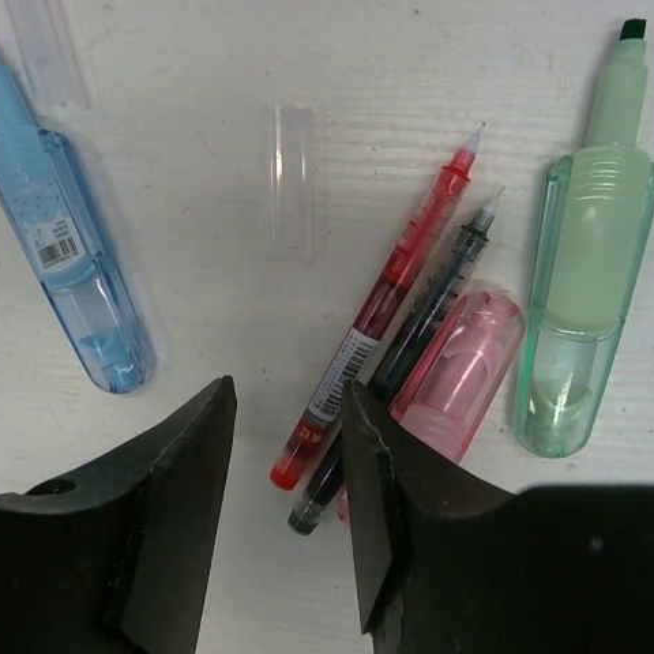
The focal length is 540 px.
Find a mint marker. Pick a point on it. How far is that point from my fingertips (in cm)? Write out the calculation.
Where the fingertips would meet: pixel (286, 394), depth ≈ 14.9 cm
Mint marker: pixel (601, 190), depth ≈ 13.5 cm
Forward = object depth - fingertip depth = 13.5 - 14.9 = -1.4 cm
Right of the fingertips ≈ 8.1 cm
Down from the fingertips ≈ -5.3 cm
Total distance = sqrt(forward^2 + right^2 + down^2) = sqrt((-1.4)^2 + 8.1^2 + (-5.3)^2) = 9.8 cm
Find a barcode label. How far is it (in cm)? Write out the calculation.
Pixel: (353, 354)
Opposite edges: (319, 416), (364, 335)
Apparent size = sqrt((364 - 319)^2 + (416 - 335)^2) = 93 px
Real size ≈ 2.9 cm
Distance = focal length * real size / apparent size = 540 * 2.9 / 93 = 16.8 cm
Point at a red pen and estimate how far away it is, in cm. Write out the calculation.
Pixel: (420, 237)
Opposite edges: (279, 487), (484, 124)
Apparent size = sqrt((484 - 279)^2 + (487 - 124)^2) = 417 px
Real size ≈ 12.4 cm
Distance = focal length * real size / apparent size = 540 * 12.4 / 417 = 16.1 cm
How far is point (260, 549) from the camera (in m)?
0.19
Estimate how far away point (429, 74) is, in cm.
14.6
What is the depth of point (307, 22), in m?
0.15
